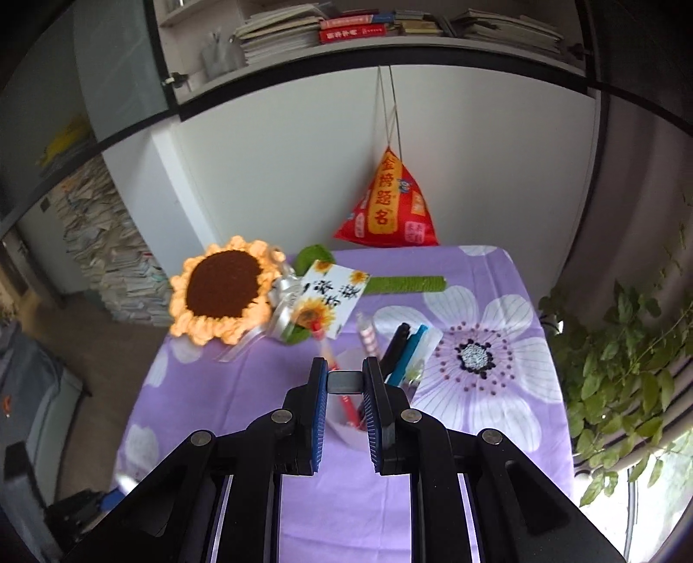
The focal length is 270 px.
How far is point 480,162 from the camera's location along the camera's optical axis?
485 mm

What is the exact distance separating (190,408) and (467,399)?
34.2cm

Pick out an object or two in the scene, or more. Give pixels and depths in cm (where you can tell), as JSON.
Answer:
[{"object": "cup", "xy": [342, 427], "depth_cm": 17.4}, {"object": "leafy plant", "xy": [628, 347]}, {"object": "small flat eraser", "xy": [344, 383], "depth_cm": 11.0}]

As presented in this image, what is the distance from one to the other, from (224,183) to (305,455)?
2.231 ft

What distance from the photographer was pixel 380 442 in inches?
2.82

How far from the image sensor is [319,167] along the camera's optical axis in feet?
1.793

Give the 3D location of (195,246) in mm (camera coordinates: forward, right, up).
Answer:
(661, -420, 140)

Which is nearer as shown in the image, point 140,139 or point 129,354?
point 140,139

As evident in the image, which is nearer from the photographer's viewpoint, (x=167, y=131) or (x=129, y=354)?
(x=167, y=131)

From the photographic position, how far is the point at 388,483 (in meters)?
0.207

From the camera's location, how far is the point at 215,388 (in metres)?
0.310

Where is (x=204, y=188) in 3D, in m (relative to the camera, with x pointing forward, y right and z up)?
(0.596, -0.368, 0.285)

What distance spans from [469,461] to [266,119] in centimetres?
62.3

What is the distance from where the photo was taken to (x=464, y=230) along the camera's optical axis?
619mm

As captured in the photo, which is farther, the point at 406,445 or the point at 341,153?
the point at 341,153

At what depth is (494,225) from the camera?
59.4 cm

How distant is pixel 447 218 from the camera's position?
1.975 feet

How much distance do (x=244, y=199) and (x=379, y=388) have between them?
65.1cm
